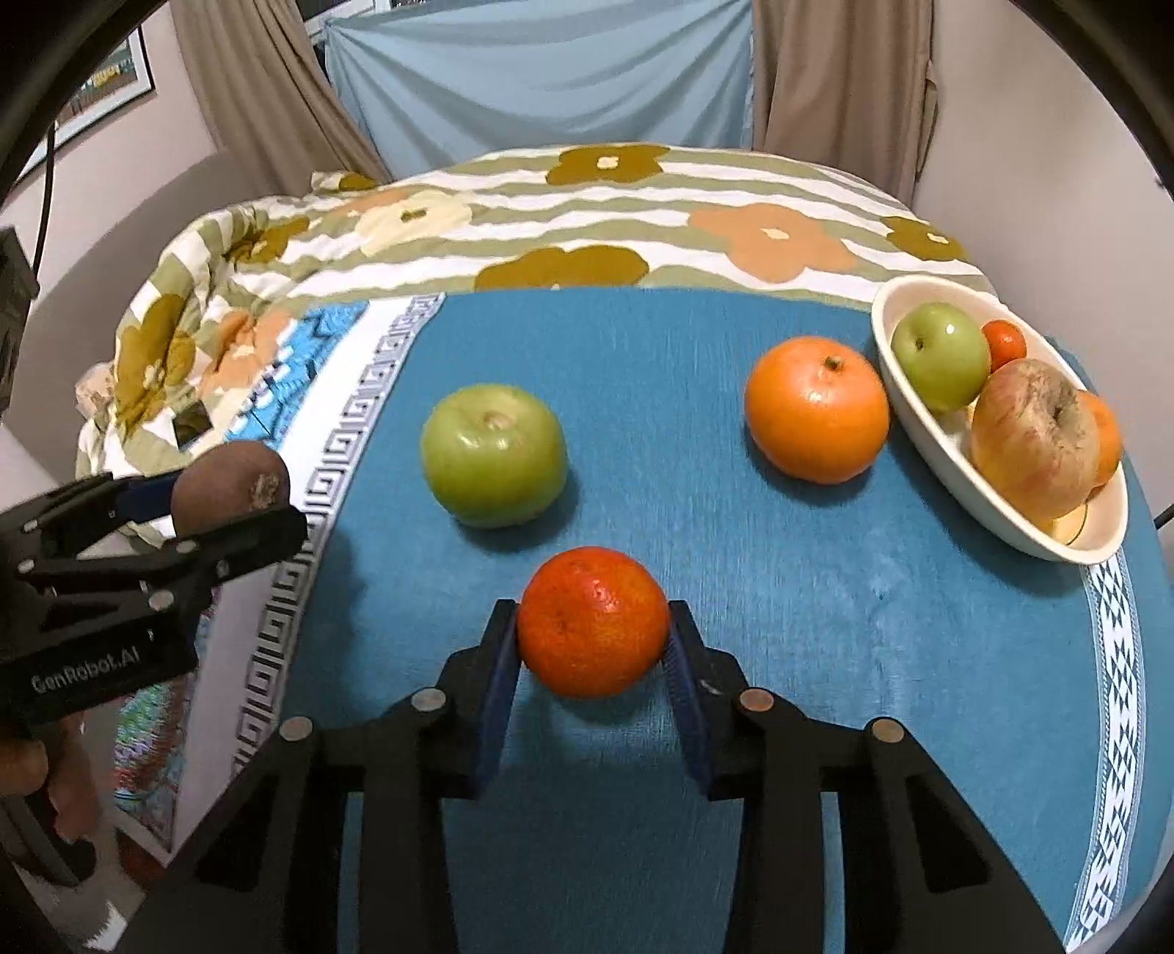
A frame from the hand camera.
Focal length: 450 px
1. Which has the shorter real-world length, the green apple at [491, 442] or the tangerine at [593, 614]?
tangerine
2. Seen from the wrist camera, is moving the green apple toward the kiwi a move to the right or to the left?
left
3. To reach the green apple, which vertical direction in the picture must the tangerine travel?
up
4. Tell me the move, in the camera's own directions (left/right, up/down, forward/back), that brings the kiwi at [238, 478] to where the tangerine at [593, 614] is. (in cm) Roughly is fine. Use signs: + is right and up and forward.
12, -3, -2
